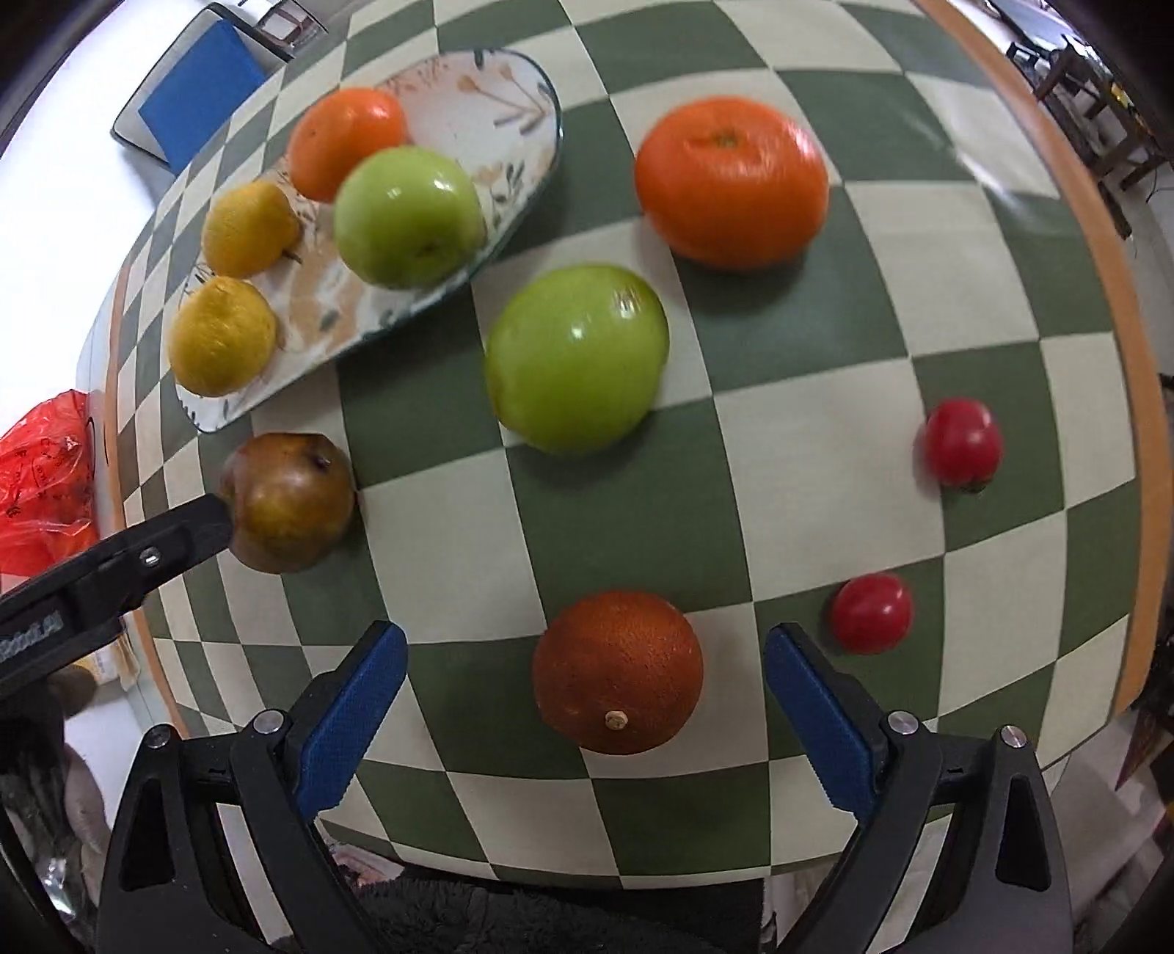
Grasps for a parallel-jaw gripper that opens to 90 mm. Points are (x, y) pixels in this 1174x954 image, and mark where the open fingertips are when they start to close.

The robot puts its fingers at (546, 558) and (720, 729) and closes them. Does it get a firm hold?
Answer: Yes

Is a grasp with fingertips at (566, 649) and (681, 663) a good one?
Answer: No

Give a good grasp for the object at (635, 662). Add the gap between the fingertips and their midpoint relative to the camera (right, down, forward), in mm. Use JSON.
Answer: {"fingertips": [[518, 615], [729, 696]], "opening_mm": 74, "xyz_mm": [13, 51, 138]}

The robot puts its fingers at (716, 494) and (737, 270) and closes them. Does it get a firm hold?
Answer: No

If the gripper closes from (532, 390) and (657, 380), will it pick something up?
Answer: No

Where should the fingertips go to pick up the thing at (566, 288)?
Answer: [[517, 459], [671, 272]]

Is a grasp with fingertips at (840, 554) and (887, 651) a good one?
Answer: Yes

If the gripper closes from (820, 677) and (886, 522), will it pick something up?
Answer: Yes

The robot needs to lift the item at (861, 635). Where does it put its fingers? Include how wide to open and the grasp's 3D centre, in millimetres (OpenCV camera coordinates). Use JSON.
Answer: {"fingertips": [[814, 659], [910, 550]], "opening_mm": 52, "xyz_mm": [99, 38, 134]}

